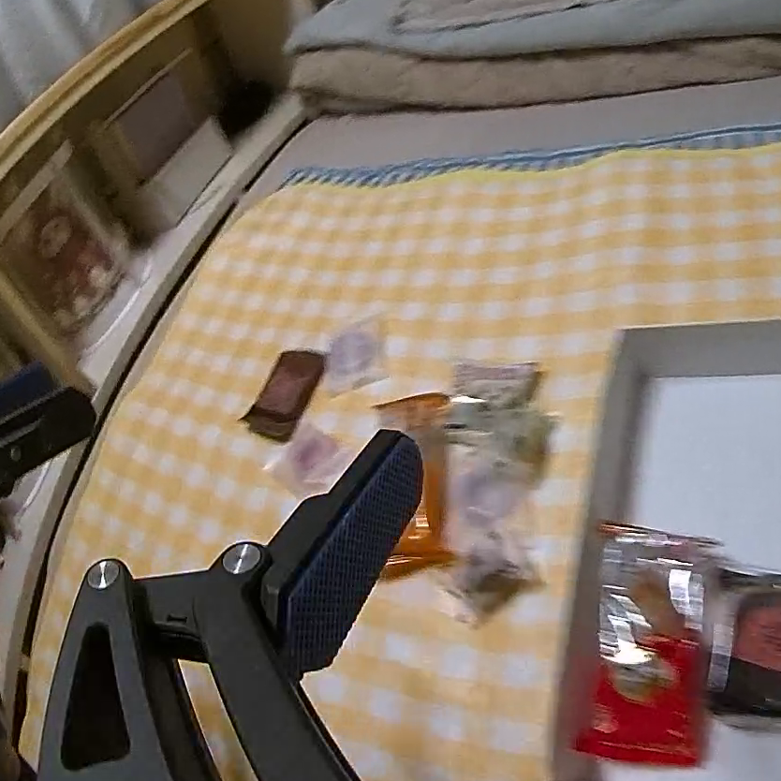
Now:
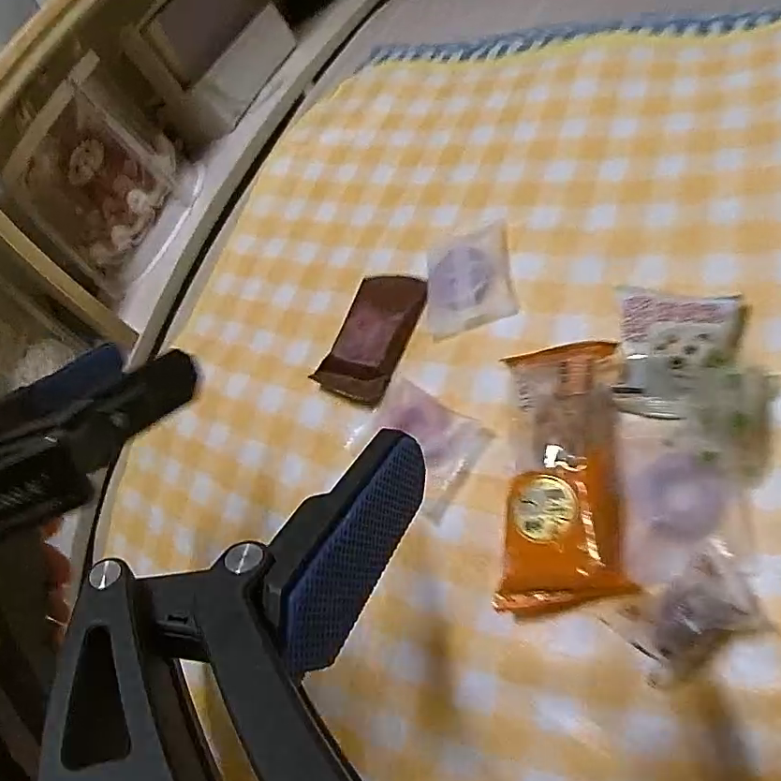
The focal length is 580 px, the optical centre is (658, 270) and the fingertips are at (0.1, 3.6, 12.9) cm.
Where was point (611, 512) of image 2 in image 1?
[439, 506]
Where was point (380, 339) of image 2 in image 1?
[291, 393]
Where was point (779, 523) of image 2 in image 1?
[552, 515]
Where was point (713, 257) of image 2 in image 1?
[523, 338]
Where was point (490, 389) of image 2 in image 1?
[365, 427]
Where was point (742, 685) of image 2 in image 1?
[521, 623]
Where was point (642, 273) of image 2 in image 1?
[475, 350]
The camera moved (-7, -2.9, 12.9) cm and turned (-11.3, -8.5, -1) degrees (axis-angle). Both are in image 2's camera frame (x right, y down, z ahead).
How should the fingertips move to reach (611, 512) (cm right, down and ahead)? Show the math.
Match in image 1: (439, 506)
Lens distortion: too large to triangulate
Depth by eye ~ 23.9 cm
Right of the camera ~ -2.0 cm
Down from the camera ~ 10.7 cm
Offset = (right, down, depth) - fingertips = (-2.0, 10.7, 23.9) - (0.1, 3.6, 12.9) = (-2.1, 7.1, 11.0) cm
Between the fingers? no
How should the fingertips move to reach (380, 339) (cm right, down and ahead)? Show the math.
Match in image 1: (291, 393)
Lens distortion: too large to triangulate
Depth by eye ~ 32.8 cm
Right of the camera ~ -17.2 cm
Down from the camera ~ 4.3 cm
Offset = (right, down, depth) - fingertips = (-17.2, 4.3, 32.8) - (0.1, 3.6, 12.9) = (-17.3, 0.7, 19.9) cm
Between the fingers? no
